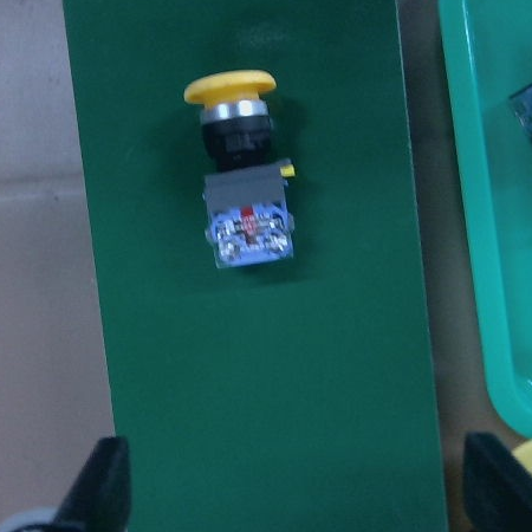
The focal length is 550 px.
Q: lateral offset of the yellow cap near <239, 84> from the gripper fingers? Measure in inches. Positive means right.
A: -0.7
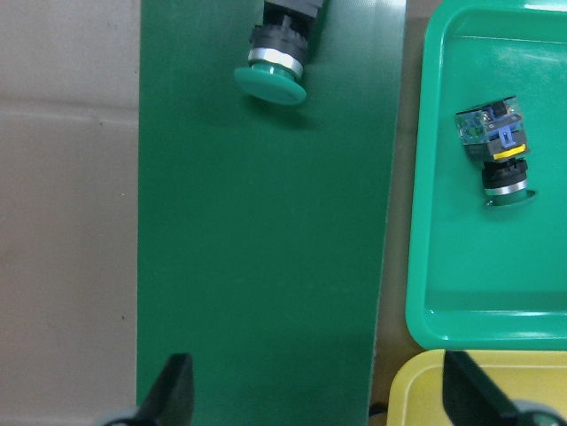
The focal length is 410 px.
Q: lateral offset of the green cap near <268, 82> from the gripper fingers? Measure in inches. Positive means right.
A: -0.8
